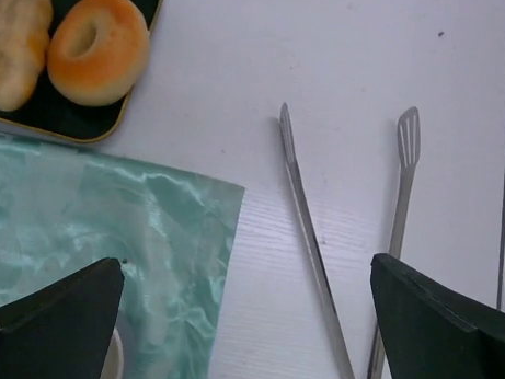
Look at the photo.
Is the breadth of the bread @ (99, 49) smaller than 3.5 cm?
no
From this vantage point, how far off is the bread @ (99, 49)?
The camera is 33.6 cm from the bread @ (99, 49).
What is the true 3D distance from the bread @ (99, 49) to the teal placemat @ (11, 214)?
It's about 15.1 cm.
